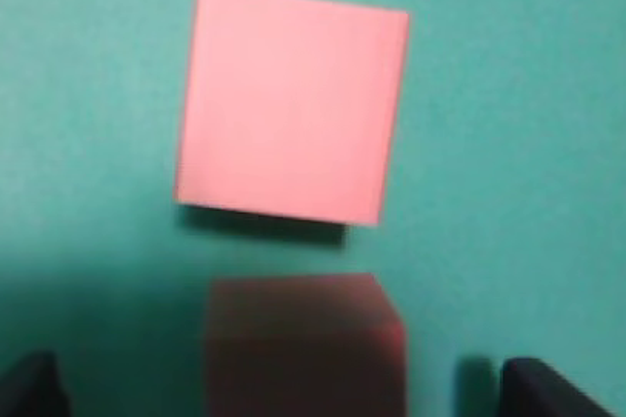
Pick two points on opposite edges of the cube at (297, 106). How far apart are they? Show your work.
Actual span ≈ 3.0 cm
Edges: (186, 92), (393, 119)
Span in pixels = √((393 − 186)² + (119 − 92)²) = 209 px
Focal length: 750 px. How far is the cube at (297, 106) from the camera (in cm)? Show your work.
Distance = focal length × actual span / span in pixels = 750 × 3.0 / 209 = 10.8 cm
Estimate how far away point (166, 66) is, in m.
0.134
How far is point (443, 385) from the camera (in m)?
0.146
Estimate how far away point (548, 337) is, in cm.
14.5
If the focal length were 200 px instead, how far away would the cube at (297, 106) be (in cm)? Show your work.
Distance = focal length × actual span / span in pixels = 200 × 3.0 / 209 = 2.9 cm
